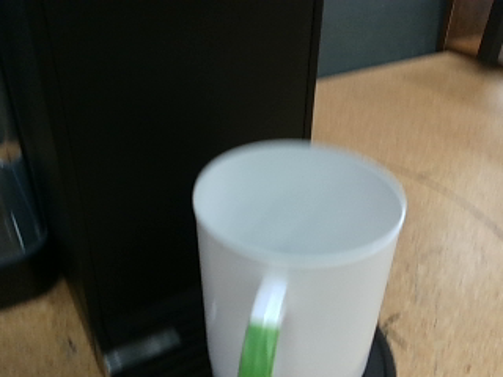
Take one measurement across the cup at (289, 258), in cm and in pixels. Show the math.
Physical span ≈ 6.2 cm
Edges: (200, 258), (392, 258)
Span in pixels = 392 − 200 = 192 px
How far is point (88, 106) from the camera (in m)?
0.175
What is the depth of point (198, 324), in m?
0.226
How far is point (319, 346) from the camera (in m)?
0.153
